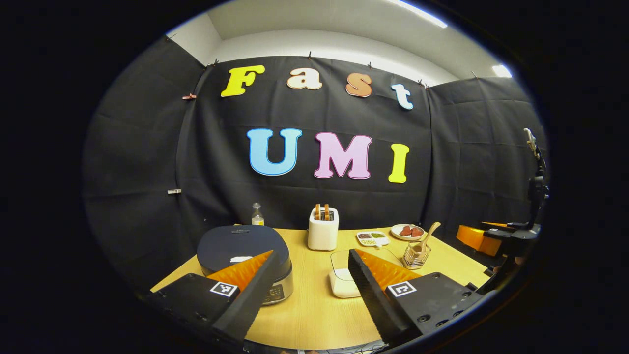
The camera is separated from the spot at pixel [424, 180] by 95 centimetres.
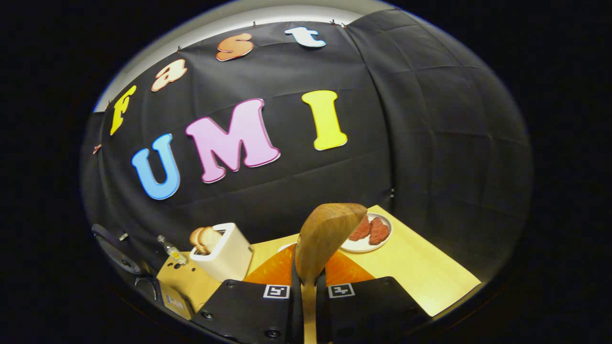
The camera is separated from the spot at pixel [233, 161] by 57 centimetres.
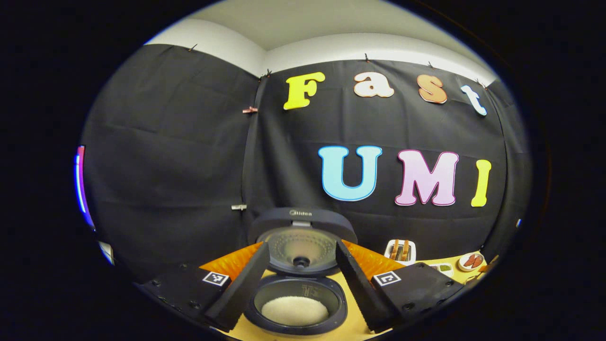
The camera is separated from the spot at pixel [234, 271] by 8 centimetres.
